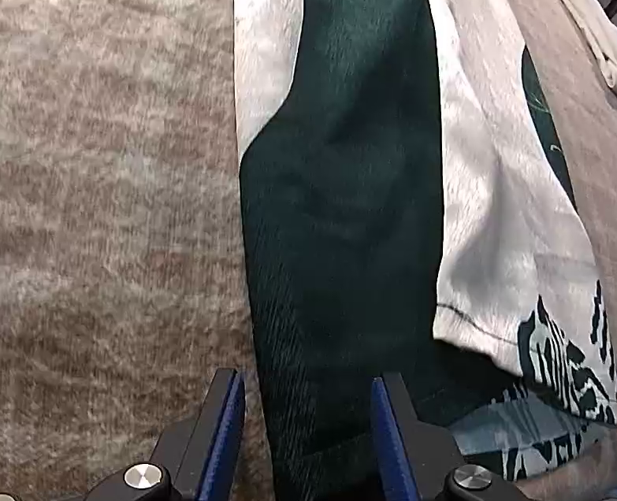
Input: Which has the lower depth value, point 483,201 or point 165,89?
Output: point 165,89
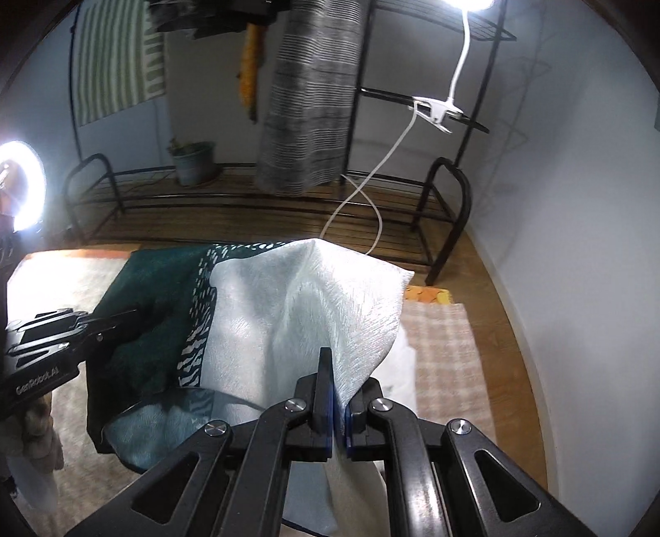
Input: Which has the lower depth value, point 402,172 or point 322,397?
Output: point 322,397
